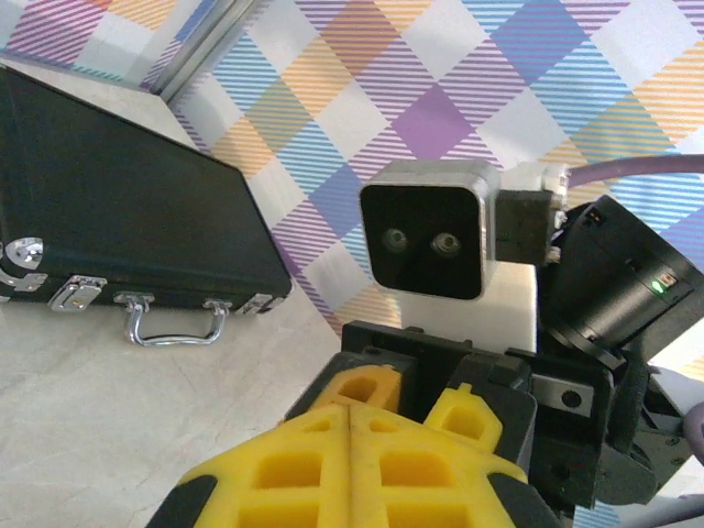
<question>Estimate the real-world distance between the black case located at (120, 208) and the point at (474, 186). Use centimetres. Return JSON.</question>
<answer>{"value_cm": 33.7}</answer>
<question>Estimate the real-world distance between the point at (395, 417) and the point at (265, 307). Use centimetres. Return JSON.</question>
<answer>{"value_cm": 45.0}</answer>
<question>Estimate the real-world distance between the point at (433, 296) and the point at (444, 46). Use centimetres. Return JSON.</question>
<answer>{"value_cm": 57.6}</answer>
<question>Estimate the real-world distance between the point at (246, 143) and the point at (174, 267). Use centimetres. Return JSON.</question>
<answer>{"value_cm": 41.0}</answer>
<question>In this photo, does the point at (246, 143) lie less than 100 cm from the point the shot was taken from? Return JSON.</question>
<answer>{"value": true}</answer>
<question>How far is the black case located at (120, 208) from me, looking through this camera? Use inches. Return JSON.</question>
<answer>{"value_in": 14.5}</answer>
